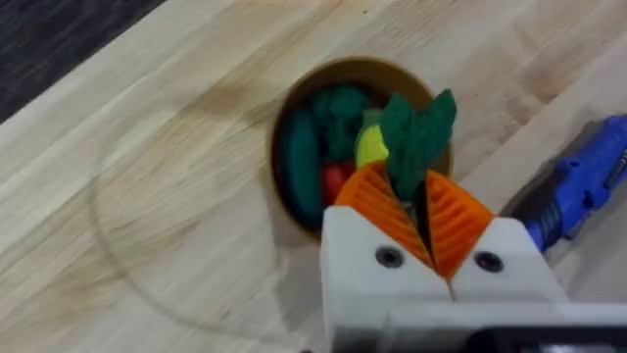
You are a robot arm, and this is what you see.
Question: Which object lies further away from the lens, the spot at (103, 331) or the spot at (595, 46)?
Answer: the spot at (595, 46)

Question: From the camera, how far is the spot at (611, 278)?
Answer: roughly 0.378 m

Question: What's the z-distance of the spot at (229, 54) from the camera?
Answer: roughly 0.359 m

Question: How far does the spot at (43, 55) lie from the point of view of this shot?
Answer: roughly 1.093 m

